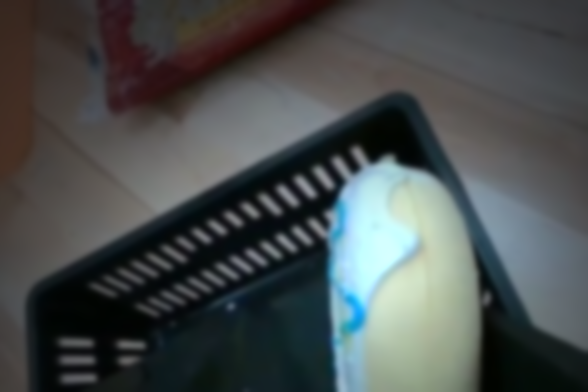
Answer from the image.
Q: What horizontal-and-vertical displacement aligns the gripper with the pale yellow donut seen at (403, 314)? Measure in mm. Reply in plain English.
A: Aligning the claw with the pale yellow donut seen at (403, 314) in the gripper frame takes 5 millimeters to the right and 14 millimeters up.
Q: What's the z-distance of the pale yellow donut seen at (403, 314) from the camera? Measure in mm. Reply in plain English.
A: The depth at the pale yellow donut seen at (403, 314) is 85 millimeters.
